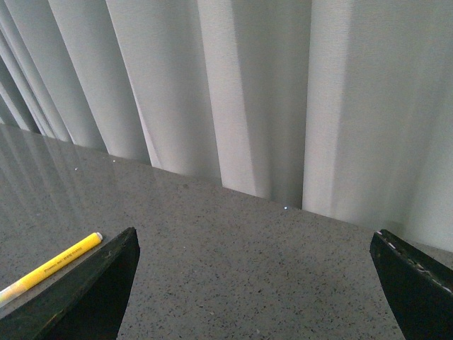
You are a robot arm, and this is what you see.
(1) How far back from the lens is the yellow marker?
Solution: 329 mm
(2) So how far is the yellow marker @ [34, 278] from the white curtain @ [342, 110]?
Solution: 396 mm
